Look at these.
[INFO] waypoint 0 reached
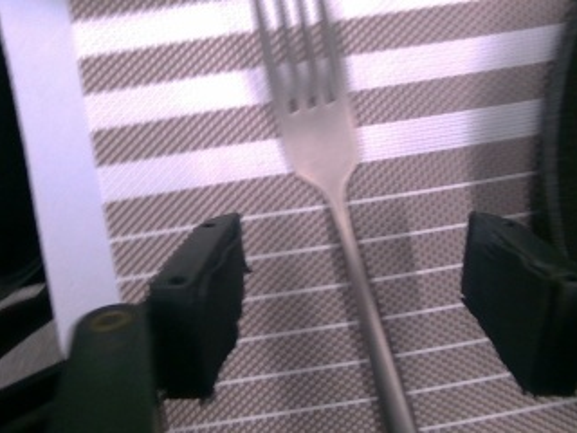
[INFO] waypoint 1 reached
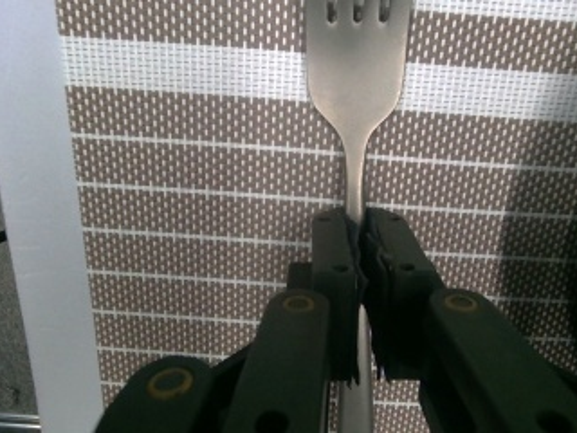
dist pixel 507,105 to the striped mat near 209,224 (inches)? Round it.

Approx. 3 inches

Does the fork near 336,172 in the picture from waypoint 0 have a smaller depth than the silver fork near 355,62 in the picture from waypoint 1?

No

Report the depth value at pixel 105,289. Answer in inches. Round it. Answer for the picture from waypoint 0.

Approx. 5 inches

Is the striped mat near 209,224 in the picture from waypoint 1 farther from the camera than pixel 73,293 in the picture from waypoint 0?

No

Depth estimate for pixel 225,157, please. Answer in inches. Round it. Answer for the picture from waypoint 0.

Approx. 5 inches

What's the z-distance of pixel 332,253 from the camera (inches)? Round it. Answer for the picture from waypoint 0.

Approx. 5 inches

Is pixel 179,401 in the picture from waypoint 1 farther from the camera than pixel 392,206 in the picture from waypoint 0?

No

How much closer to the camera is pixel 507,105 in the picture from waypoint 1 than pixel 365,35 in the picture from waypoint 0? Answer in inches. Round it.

1 inch

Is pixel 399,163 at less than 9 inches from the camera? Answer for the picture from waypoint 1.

Yes

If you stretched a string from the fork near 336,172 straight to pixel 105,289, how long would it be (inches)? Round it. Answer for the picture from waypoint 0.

Approx. 3 inches

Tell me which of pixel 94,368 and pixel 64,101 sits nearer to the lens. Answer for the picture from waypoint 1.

Pixel 64,101

